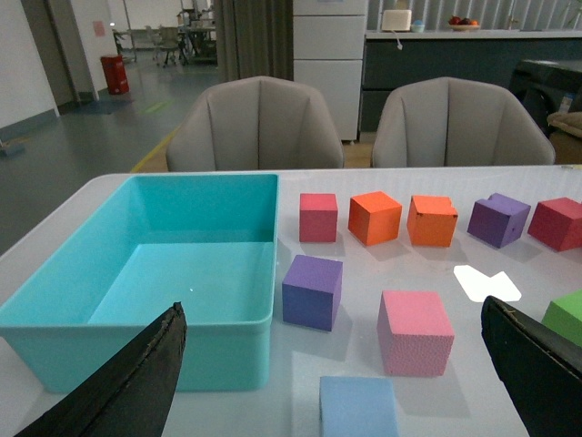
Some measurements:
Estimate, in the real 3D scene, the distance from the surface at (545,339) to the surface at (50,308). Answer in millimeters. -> 429
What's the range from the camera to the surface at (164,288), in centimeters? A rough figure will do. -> 50
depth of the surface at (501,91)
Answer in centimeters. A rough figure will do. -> 101
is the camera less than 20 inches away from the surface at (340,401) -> Yes.
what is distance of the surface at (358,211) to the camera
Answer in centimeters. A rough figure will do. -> 57
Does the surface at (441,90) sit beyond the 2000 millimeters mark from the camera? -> No.
